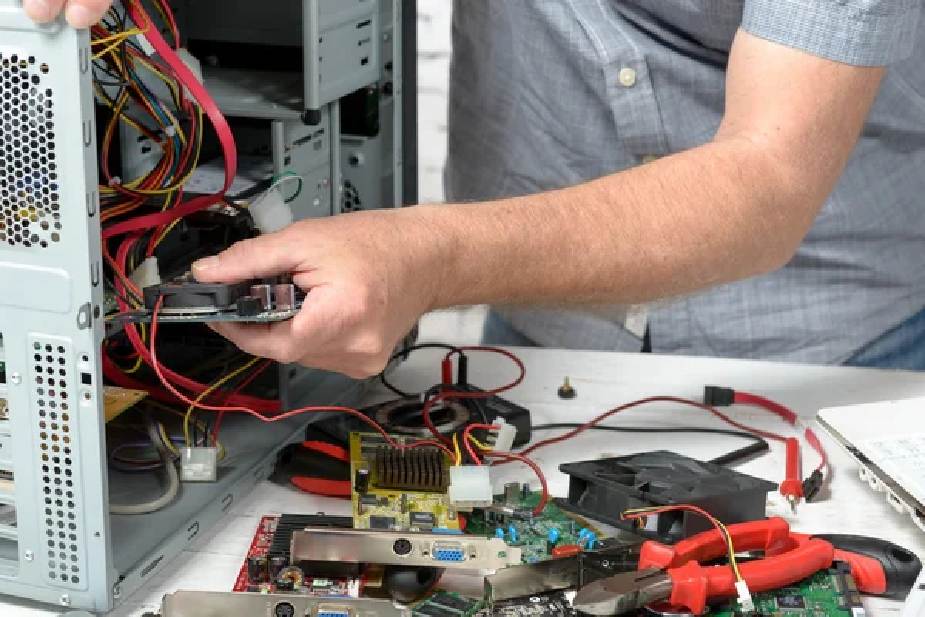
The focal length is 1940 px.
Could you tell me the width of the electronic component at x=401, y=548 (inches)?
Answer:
0.6 inches
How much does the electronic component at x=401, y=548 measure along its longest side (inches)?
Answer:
4.6 inches
